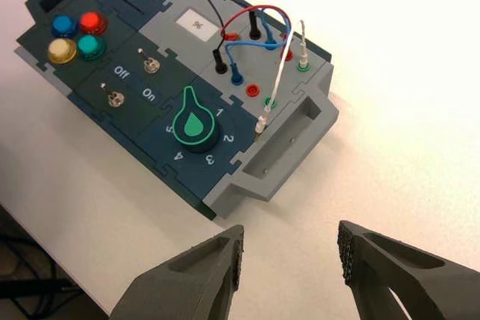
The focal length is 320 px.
### Do you know how wide the teal button @ 92,46 is?
Measured across, the teal button @ 92,46 comes to 2.7 cm.

### I'd like the distance from the camera to the red button @ 92,20.
The range from the camera to the red button @ 92,20 is 36.6 cm.

### What's the depth of the teal button @ 92,46 in this frame?
The camera sees the teal button @ 92,46 at a depth of 35.7 cm.

